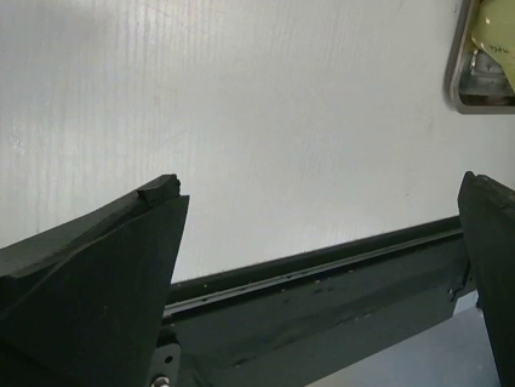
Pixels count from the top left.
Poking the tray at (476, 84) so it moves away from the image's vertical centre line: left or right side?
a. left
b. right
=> a
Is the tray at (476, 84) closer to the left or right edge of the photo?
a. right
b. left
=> a
